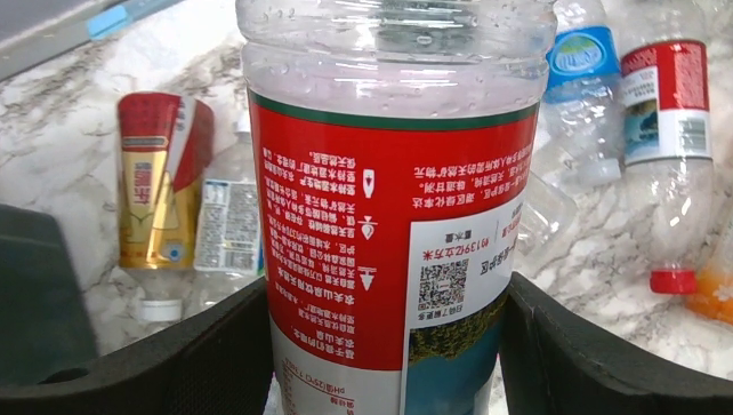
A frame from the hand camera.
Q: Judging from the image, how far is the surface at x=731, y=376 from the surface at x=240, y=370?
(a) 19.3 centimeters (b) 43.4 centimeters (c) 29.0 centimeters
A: (b) 43.4 centimeters
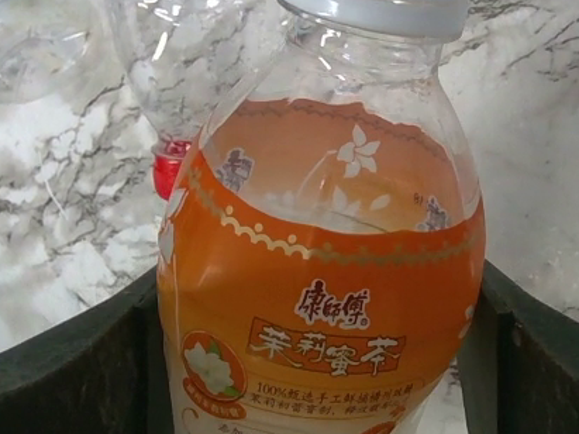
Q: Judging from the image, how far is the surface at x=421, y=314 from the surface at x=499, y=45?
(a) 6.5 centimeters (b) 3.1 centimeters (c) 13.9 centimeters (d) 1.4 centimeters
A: (c) 13.9 centimeters
